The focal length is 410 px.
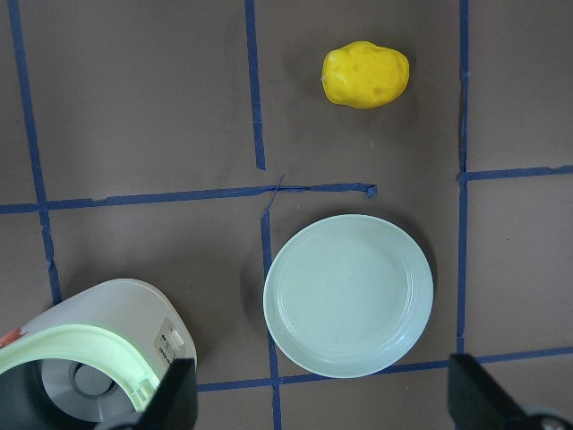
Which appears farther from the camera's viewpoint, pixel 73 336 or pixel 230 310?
pixel 230 310

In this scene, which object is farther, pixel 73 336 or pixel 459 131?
pixel 459 131

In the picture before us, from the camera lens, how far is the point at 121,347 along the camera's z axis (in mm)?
325

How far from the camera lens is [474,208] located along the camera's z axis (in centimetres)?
50.0

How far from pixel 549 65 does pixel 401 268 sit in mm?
291

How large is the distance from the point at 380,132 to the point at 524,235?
8.84 inches

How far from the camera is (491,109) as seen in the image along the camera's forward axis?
48.1 cm

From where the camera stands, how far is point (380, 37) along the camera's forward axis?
457 millimetres

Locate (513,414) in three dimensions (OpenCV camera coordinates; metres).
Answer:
(0.060, 0.055, 0.111)

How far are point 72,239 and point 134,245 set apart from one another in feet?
0.228

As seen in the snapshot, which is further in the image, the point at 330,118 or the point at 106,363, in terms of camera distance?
the point at 330,118

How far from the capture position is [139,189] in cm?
46.5

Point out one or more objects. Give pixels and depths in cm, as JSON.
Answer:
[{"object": "small white button", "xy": [173, 339], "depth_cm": 40.9}, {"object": "potato", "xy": [366, 73], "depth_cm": 41.1}]

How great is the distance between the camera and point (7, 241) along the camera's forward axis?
46.3 centimetres

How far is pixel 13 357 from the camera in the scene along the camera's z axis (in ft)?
1.016

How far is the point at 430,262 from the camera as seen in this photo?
508mm

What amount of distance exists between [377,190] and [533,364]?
1.047 ft

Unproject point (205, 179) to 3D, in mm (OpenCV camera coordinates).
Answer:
(-98, -37, 469)
